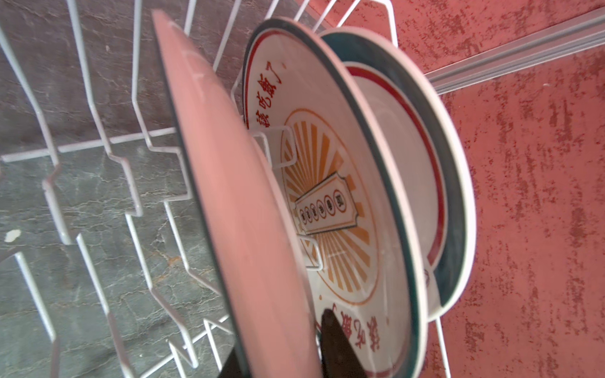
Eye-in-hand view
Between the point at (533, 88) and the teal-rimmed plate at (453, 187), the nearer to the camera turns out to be the teal-rimmed plate at (453, 187).
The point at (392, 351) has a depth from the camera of 9 cm.
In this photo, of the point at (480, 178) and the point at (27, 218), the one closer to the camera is the point at (27, 218).
